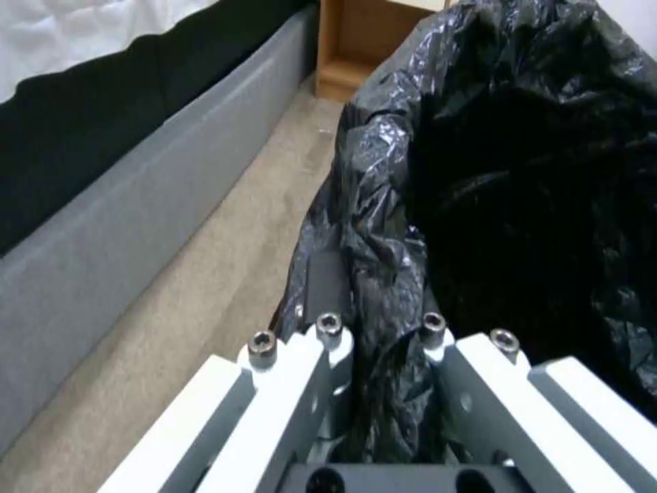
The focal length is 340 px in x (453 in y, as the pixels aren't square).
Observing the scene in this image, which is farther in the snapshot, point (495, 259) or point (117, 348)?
point (117, 348)

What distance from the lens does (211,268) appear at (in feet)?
2.145

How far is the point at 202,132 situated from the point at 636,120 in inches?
25.41

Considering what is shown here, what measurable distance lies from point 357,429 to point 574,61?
16.6 cm

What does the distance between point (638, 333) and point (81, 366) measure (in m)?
0.648

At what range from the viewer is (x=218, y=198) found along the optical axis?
2.504 feet

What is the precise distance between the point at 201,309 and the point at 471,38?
0.550 metres

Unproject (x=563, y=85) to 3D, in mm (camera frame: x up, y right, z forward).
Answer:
(60, 118, 167)

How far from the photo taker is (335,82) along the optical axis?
1189mm

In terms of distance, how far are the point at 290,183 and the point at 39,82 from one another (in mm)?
548

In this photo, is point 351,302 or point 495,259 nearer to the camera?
point 351,302

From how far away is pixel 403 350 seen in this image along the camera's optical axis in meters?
0.094

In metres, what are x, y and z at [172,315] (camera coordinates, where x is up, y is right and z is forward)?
(-0.093, -0.274, 0.577)

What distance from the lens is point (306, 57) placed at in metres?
1.221

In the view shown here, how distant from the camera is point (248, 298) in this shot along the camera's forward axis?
0.621 metres

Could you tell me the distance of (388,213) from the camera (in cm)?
11.7

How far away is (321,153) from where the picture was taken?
97.6 cm

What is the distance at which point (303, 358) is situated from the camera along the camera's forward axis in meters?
0.084

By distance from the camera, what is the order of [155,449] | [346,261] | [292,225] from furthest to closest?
[292,225] → [346,261] → [155,449]

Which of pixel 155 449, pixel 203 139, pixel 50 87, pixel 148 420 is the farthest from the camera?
pixel 203 139

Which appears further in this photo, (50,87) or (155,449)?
(50,87)

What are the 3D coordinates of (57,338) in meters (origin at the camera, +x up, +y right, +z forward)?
(-0.096, -0.368, 0.445)

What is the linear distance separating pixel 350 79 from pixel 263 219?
0.618m
